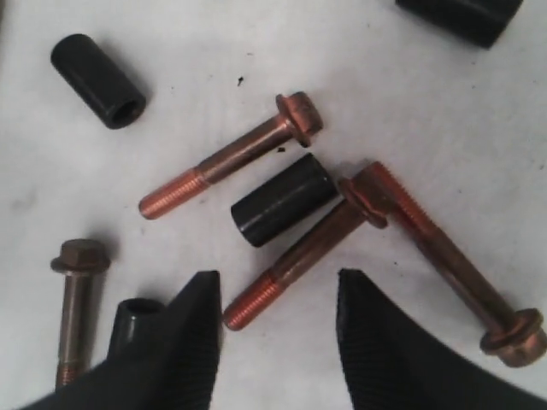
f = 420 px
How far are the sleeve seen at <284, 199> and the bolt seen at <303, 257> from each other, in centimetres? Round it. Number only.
2

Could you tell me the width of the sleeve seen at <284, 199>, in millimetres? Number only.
17

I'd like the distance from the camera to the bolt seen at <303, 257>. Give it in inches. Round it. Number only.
6

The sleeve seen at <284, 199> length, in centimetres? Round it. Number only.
4

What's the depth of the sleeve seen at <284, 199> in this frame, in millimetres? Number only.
143

